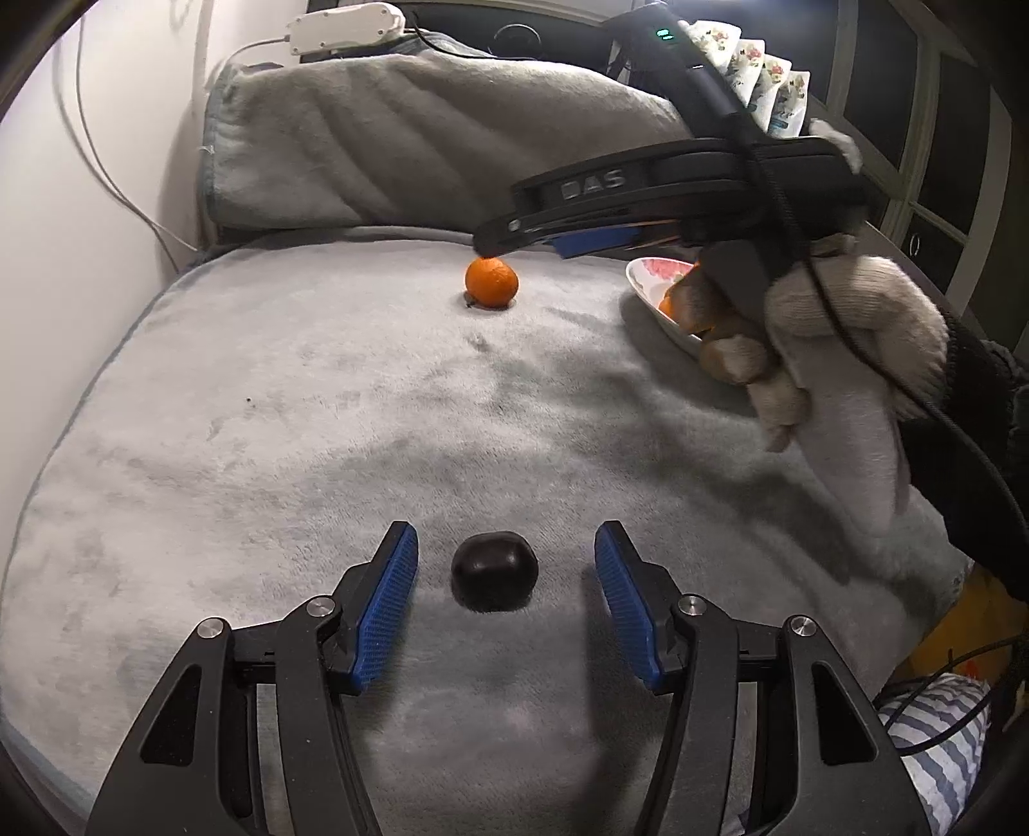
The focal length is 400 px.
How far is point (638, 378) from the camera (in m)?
0.231
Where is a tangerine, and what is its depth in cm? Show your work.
Location: (493, 283)
Endpoints: (464, 283), (519, 285)
Apparent size = sqrt((519 - 464)**2 + (285 - 283)**2) = 55 px
Real size ~ 3.8 cm
Distance = focal length * real size / apparent size = 400 * 3.8 / 55 = 27.6 cm
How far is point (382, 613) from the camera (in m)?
0.082
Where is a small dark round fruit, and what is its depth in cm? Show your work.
Location: (493, 571)
Endpoints: (451, 572), (539, 572)
Apparent size = 539 - 451 = 88 px
Real size ~ 2.7 cm
Distance = focal length * real size / apparent size = 400 * 2.7 / 88 = 12.3 cm
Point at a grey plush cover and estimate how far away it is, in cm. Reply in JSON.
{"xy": [289, 398], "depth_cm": 17.8}
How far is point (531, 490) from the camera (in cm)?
15.9
